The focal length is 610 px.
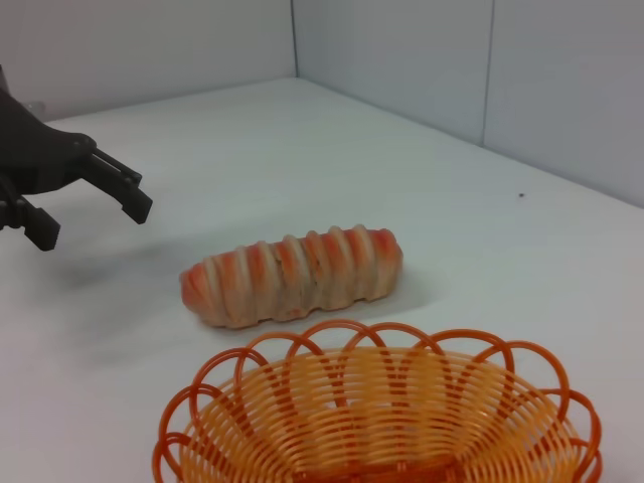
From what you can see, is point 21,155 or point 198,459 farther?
point 21,155

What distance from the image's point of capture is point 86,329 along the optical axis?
1.301 ft

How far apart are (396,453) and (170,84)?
2.409ft

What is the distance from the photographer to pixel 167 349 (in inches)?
14.71

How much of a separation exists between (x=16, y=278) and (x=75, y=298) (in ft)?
0.210

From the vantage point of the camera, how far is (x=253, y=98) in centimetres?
87.9

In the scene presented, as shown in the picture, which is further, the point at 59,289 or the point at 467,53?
the point at 467,53

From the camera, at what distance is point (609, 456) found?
28.2 centimetres

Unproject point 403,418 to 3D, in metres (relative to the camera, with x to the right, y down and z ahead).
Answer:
(0.034, 0.081, 0.284)

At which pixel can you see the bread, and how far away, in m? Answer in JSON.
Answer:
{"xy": [292, 275], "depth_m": 0.375}

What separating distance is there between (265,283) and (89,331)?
0.123m

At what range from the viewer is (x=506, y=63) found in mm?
591

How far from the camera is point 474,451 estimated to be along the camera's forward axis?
10.78 inches

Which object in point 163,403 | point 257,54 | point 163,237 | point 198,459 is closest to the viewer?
point 198,459

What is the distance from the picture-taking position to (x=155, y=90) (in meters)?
0.879

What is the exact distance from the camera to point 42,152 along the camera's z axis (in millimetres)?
377

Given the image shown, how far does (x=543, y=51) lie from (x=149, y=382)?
43.6 cm

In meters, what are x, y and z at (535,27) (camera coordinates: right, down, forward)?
(0.185, -0.192, 0.549)
